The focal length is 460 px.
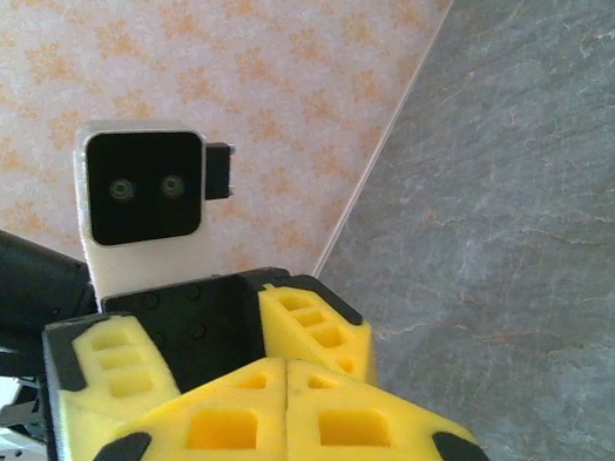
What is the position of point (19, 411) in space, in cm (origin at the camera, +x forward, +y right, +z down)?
(29.0, -18.4, 11.6)

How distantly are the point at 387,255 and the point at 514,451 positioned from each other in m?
0.27

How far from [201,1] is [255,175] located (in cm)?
27.0

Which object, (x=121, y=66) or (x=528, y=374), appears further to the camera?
(x=121, y=66)

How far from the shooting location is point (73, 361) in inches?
4.66

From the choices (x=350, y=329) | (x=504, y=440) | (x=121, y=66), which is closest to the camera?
(x=350, y=329)

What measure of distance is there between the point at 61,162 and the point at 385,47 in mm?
543

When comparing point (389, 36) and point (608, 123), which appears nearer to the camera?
point (608, 123)

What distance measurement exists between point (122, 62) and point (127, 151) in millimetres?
559

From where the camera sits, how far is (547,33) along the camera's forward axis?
0.50 meters

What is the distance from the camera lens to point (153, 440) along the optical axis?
2.42 inches

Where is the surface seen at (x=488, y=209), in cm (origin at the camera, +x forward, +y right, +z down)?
(46.8, 18.3, -2.2)

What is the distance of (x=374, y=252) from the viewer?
605 millimetres

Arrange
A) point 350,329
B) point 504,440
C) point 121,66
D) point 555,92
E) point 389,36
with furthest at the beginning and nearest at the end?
point 389,36
point 121,66
point 555,92
point 504,440
point 350,329

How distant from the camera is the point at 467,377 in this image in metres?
0.41

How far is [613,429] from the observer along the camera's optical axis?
0.30m

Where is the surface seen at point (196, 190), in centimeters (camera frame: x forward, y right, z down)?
(16.8, -4.1, -1.5)

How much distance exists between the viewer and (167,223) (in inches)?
6.58

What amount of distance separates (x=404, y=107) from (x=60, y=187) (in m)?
0.52

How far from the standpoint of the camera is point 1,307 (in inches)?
8.86

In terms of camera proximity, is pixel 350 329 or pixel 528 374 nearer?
pixel 350 329

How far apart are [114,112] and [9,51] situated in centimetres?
14.8

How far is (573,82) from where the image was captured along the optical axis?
44.1 cm
